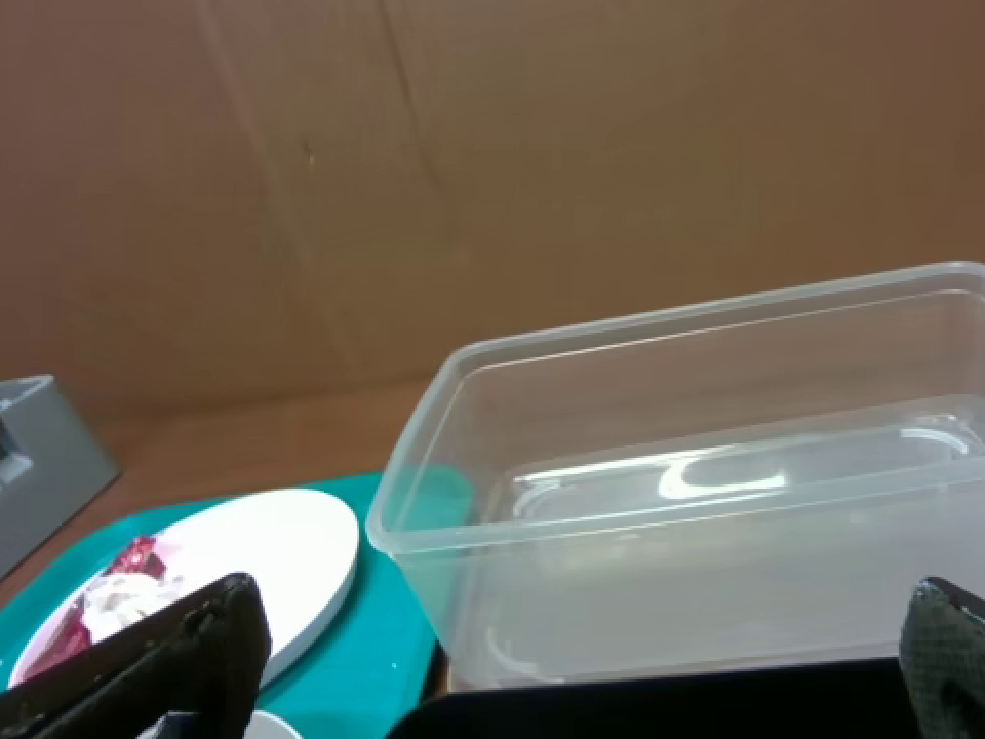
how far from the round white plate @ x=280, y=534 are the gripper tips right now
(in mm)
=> Roughly 406 millimetres.
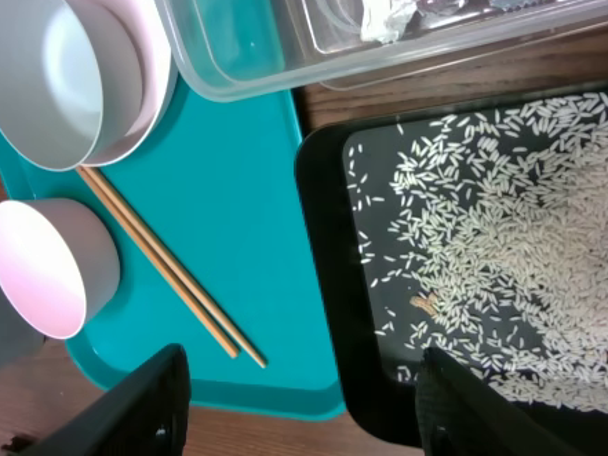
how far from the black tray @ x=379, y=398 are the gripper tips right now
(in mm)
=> Roughly 213 millimetres.
